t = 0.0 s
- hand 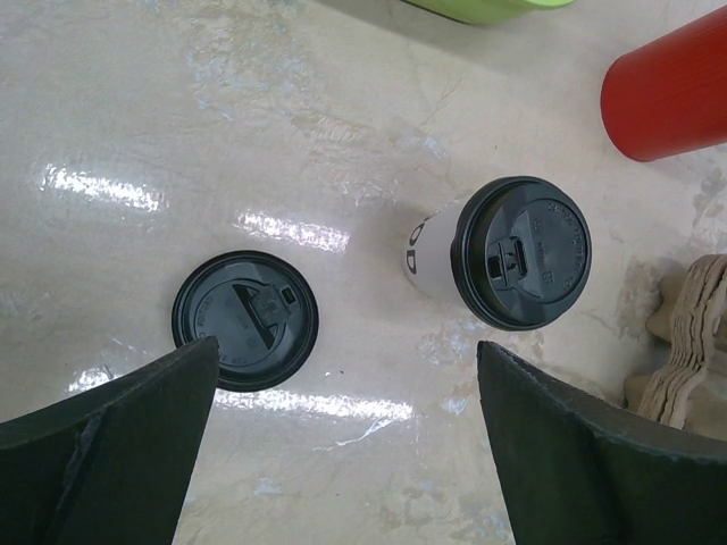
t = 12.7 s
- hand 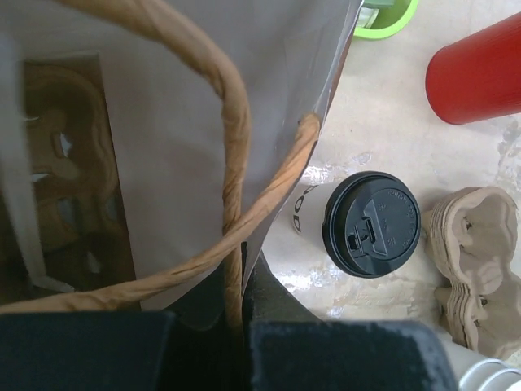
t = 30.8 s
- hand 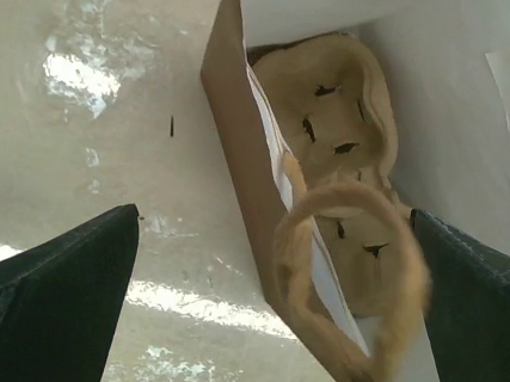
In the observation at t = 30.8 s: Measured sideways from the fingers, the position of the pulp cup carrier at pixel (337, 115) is 1.4 inches to the right.
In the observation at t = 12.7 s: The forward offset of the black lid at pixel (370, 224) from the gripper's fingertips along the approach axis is 2.8 inches.
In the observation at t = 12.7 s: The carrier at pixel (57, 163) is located 8.2 inches from the end effector's fingertips.
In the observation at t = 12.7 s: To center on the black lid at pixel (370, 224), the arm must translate right.
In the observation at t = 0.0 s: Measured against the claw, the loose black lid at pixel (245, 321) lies left.
